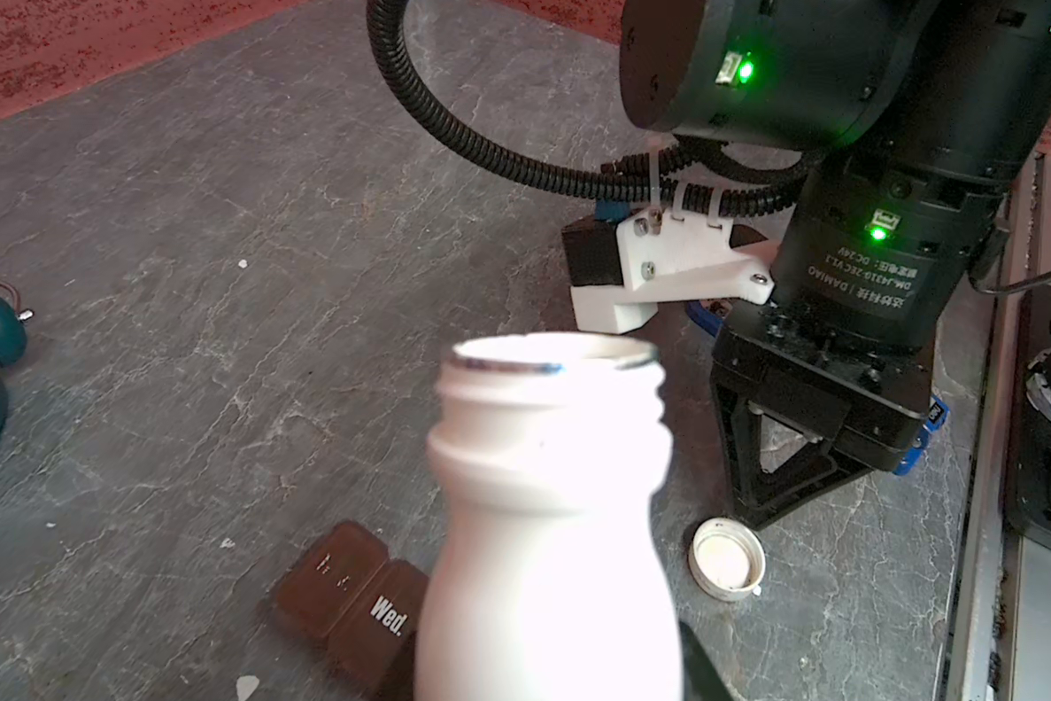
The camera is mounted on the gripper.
[INFO] the white cap seen at [726, 556] physical width: 3.5 cm
